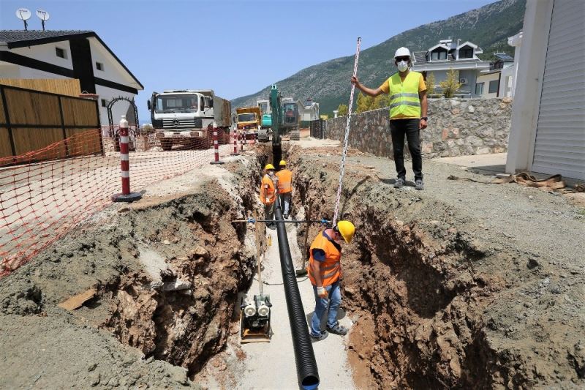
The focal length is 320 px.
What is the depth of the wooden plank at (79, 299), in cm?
277.7
